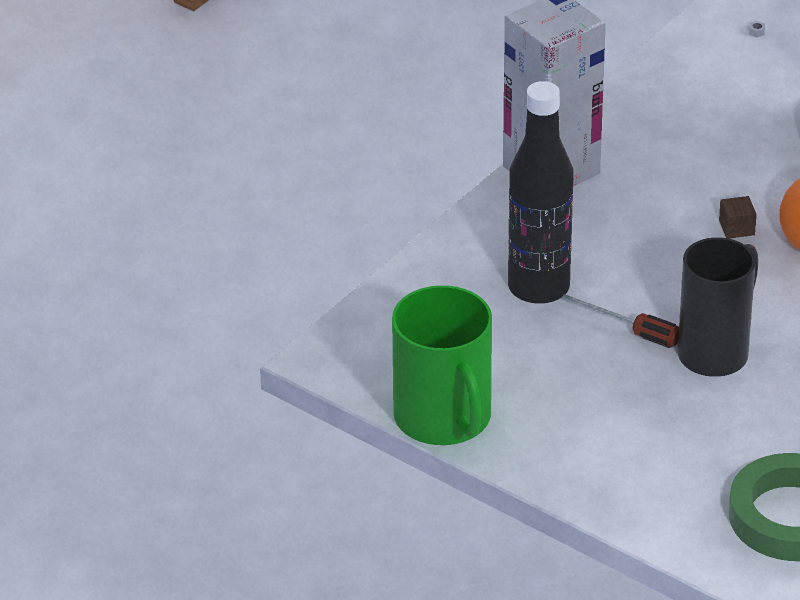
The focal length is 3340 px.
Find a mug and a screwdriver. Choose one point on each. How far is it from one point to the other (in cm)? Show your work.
Mug: pixel (716, 305), depth ≈ 305.4 cm
Screwdriver: pixel (642, 325), depth ≈ 313.8 cm
Gap across the image ≈ 6.5 cm
Depth gap = 313.8 − 305.4 = 8.4 cm
Total distance = √(gap across the image² + depth gap²) = √(6.5² + 8.4²) = 10.6 cm
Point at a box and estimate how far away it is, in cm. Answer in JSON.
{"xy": [564, 62], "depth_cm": 321.8}
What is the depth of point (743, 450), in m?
3.03
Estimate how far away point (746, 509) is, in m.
2.94
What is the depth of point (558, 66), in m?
3.22
